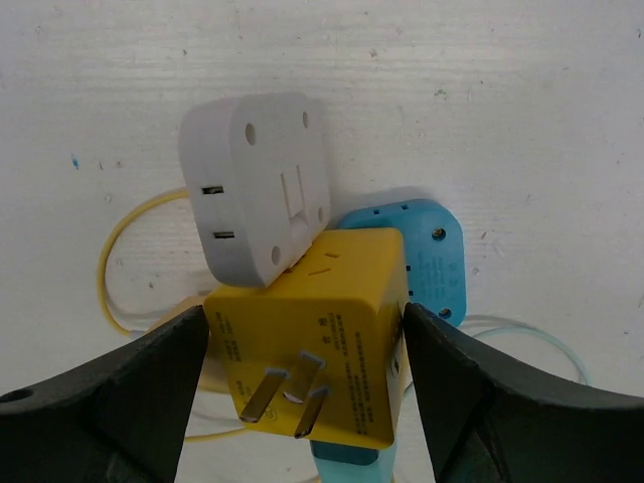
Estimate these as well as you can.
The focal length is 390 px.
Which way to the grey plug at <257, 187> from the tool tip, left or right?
left
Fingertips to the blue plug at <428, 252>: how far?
6.0 cm
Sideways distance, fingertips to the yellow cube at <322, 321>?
right by 0.6 cm
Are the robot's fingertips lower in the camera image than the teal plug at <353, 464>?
no
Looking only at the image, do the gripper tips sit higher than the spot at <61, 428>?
yes
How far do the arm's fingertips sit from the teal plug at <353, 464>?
5.8 cm
